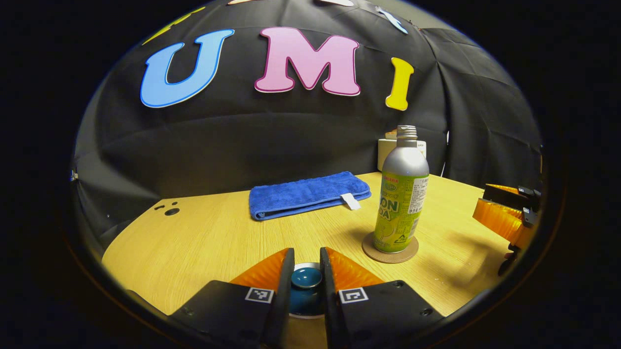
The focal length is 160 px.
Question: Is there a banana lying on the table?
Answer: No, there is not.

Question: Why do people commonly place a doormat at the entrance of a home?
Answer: A doormat allows people to wipe dirt and moisture from their shoes before they enter.

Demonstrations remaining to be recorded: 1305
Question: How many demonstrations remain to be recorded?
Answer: There are 1305 demonstrations remaining to be recorded.

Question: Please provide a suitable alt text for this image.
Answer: A gripper faces a wooden table holding a folded blue towel and a bottle on a coaster, with colourful letters on a black backdrop.

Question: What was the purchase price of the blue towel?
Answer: The price of the towel cannot be determined from the photo.

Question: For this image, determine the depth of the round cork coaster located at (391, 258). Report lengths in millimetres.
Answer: 175 millimeters

